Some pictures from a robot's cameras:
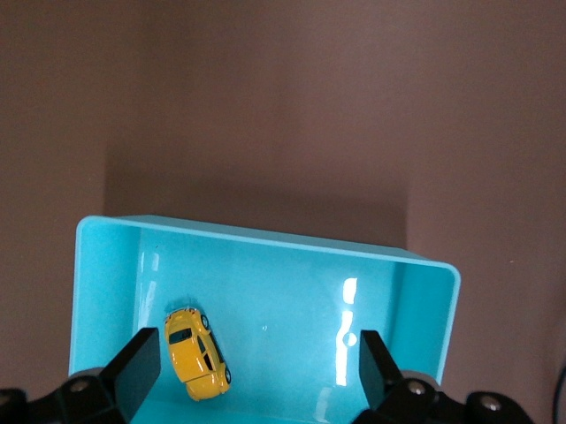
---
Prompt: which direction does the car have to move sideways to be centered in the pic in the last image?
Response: right

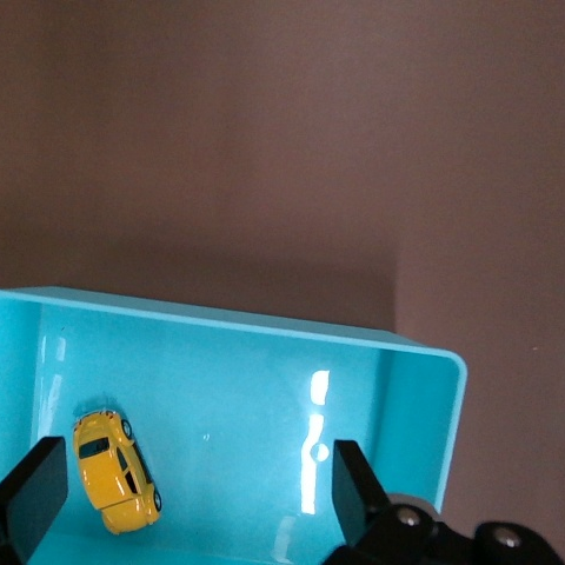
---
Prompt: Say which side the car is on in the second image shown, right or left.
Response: left

